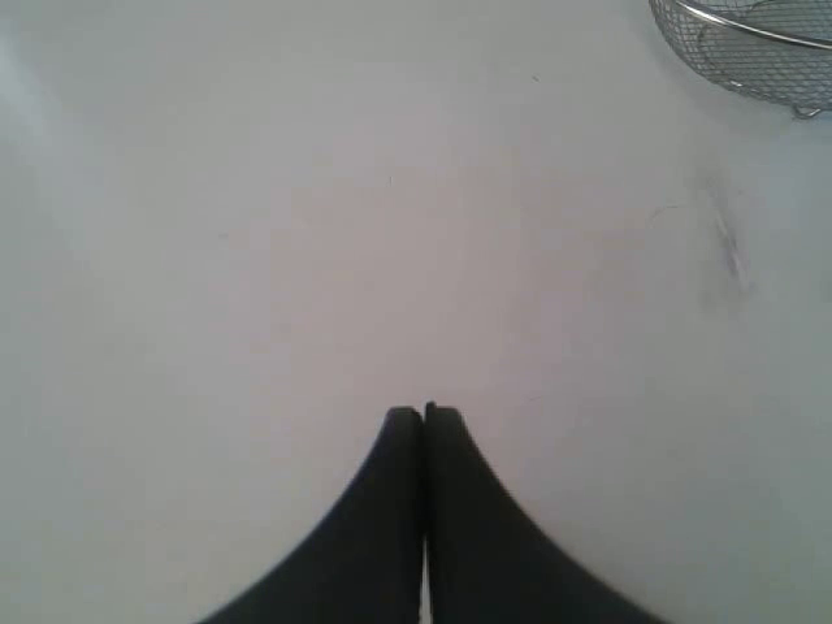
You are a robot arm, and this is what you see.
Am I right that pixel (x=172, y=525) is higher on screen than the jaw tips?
No.
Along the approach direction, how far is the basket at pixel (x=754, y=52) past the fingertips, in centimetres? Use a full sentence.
Counting only the direction the gripper points, the basket at pixel (x=754, y=52) is ahead of the jaw tips by 23.4 cm.
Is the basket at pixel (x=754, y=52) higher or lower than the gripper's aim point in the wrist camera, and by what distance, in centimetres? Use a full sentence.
Looking through the wrist camera, the vertical separation between the gripper's forward line and the basket at pixel (x=754, y=52) is 6.6 cm up.
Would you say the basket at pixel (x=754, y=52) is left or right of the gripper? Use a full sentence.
Measured against the claw, the basket at pixel (x=754, y=52) lies right.
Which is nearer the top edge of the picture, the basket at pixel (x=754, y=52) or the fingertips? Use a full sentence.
The basket at pixel (x=754, y=52) is closer to the top edge than the fingertips.
